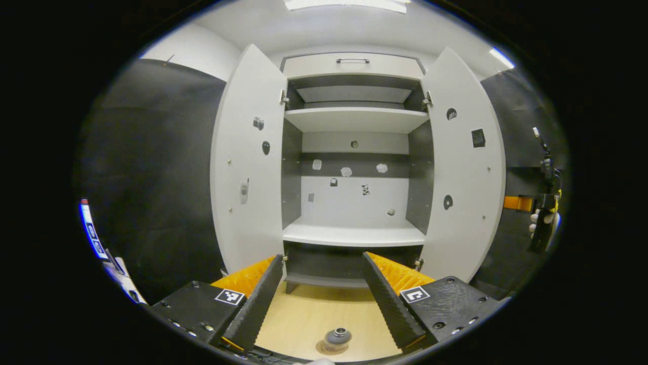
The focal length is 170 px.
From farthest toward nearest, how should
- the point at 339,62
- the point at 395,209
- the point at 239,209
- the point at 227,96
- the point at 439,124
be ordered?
the point at 395,209
the point at 339,62
the point at 439,124
the point at 239,209
the point at 227,96

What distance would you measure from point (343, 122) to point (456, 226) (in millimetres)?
519

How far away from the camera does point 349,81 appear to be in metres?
0.446

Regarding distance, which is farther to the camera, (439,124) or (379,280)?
(439,124)

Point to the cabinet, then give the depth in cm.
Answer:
(354, 167), 68.0 cm

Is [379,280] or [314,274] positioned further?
[314,274]

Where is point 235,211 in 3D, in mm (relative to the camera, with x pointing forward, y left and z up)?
(274, 167, -57)

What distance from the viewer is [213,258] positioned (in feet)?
2.593

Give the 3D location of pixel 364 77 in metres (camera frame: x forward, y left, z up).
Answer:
(0.404, -0.134, 0.396)

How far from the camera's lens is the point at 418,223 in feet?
1.640

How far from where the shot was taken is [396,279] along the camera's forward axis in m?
0.093

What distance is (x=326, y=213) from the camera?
71.9 centimetres

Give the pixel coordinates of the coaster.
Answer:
(324,349)

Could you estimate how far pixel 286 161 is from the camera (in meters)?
0.538

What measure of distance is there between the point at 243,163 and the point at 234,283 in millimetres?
264

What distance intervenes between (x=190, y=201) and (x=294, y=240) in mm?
710

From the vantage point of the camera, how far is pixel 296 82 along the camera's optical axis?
0.454 metres

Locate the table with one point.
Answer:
[309,317]

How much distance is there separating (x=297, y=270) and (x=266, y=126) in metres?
0.551

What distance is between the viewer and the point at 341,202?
0.703m
